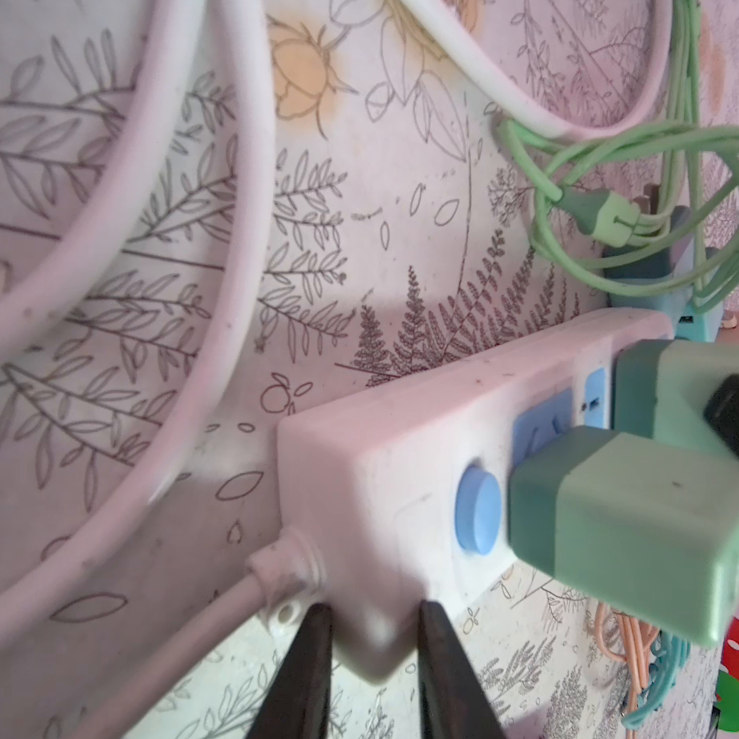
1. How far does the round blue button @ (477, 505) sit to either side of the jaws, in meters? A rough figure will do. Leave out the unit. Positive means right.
+0.02
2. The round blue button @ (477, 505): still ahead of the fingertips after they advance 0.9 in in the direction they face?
No
